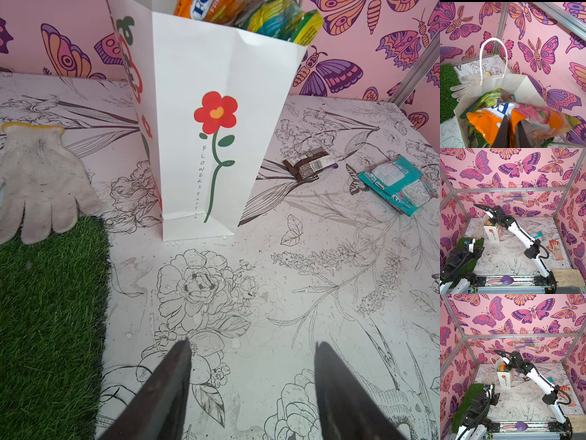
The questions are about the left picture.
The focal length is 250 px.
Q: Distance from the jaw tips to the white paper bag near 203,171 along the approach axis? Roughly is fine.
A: Approximately 20 cm
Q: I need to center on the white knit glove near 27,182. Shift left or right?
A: Left
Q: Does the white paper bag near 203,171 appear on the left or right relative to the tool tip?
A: Left
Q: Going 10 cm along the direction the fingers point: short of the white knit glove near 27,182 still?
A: Yes
